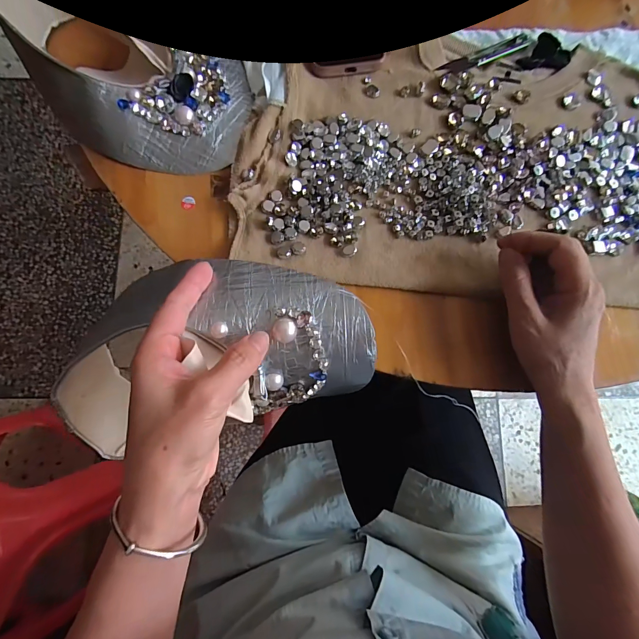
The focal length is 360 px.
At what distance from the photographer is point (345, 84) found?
0.35 m

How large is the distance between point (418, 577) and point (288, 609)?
12.1 cm

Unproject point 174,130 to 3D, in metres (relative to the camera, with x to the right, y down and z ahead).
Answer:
(-0.134, -0.176, 0.331)

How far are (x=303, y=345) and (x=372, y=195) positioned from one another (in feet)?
0.54

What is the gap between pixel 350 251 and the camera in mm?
319

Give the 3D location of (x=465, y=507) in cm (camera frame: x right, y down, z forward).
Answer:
(14.8, 19.1, 36.2)

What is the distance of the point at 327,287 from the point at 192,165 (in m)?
0.19

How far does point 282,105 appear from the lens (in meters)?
0.33

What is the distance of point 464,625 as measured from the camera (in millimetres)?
274

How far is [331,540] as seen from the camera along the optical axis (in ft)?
1.14

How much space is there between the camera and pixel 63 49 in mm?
363

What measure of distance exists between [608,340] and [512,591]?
0.867ft

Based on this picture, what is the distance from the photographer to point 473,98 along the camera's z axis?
342 millimetres

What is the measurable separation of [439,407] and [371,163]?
9.91 inches

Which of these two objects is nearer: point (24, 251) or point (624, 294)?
point (624, 294)

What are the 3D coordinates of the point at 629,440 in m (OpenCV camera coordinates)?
(0.870, 0.341, 1.002)

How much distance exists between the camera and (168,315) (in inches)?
8.89

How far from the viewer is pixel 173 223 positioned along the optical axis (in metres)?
0.33

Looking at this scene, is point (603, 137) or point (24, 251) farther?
point (24, 251)

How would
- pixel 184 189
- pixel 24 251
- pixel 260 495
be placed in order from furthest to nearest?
pixel 24 251 → pixel 260 495 → pixel 184 189

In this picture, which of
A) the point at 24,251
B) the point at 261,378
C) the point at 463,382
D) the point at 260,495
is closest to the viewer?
the point at 261,378

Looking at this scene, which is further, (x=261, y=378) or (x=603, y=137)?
(x=603, y=137)

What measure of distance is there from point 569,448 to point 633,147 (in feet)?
0.96
